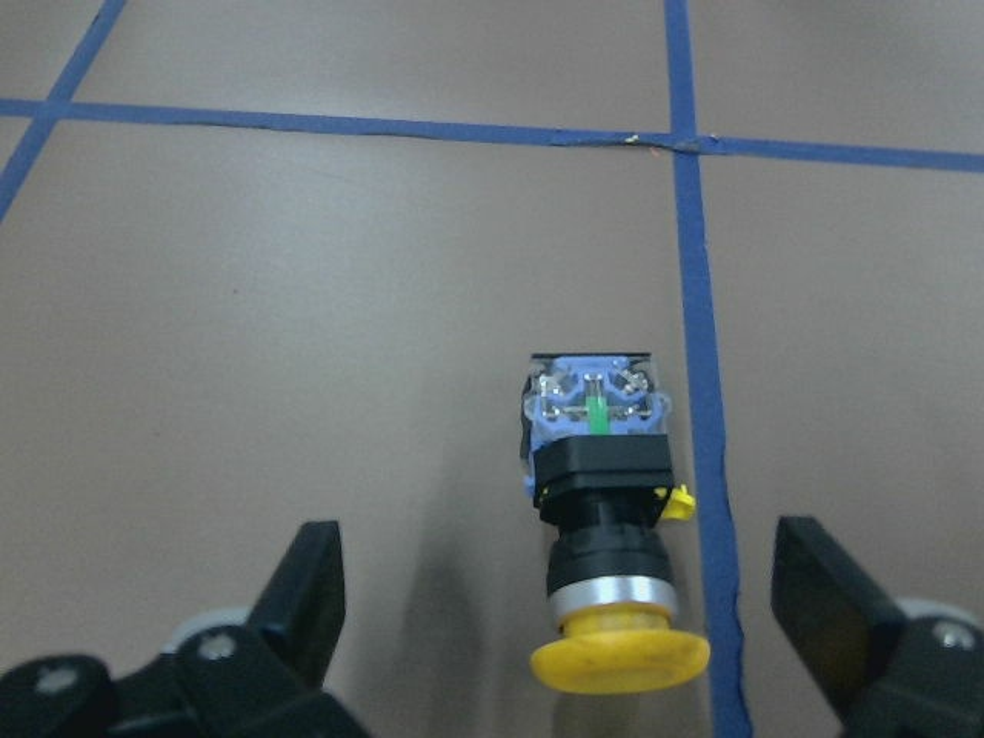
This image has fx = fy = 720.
Question: Locate a button and estimate the distance from the camera (m).
Answer: (601,494), 0.169 metres

